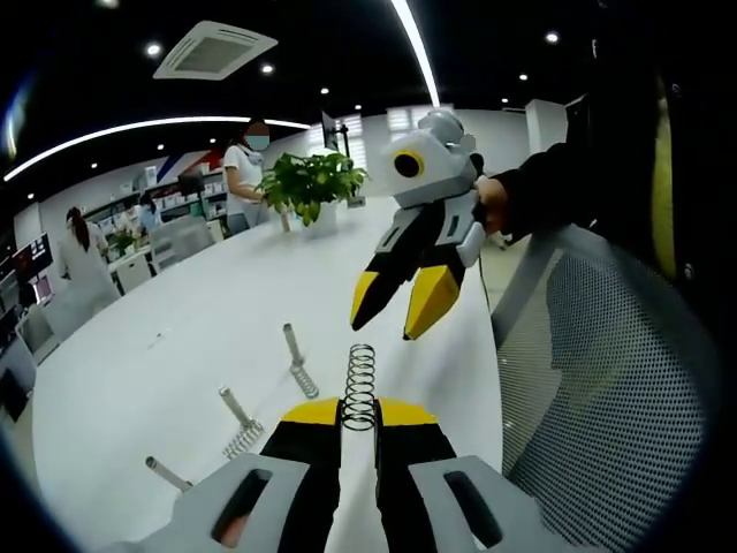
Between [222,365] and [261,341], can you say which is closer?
[222,365]

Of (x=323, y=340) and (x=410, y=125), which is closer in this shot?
(x=323, y=340)

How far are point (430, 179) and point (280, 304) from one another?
1.156ft

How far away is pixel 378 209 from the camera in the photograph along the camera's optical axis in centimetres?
134.0

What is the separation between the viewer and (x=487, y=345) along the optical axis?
0.281m

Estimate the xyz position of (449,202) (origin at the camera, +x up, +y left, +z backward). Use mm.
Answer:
(72, -73, -190)

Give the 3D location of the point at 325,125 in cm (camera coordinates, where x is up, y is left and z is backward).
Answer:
(142.0, 33.6, -178.8)

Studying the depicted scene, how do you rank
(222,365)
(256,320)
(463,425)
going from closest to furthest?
1. (463,425)
2. (222,365)
3. (256,320)

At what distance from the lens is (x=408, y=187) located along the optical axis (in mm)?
204

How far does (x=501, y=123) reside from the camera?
3.762 meters

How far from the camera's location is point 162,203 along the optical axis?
360.6cm

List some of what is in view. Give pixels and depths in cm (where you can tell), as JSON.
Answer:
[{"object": "standing person", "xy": [243, 190], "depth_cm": 129.7}, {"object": "potted plant", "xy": [305, 186], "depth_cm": 75.5}, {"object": "held spring", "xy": [363, 386]}]

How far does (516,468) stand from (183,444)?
33.9 centimetres

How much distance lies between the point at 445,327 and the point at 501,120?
574.4cm

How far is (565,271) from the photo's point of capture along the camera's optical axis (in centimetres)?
20.4

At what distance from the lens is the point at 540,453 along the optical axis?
0.131 m

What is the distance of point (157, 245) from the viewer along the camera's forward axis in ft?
6.474

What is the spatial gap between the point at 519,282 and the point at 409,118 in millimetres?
5779
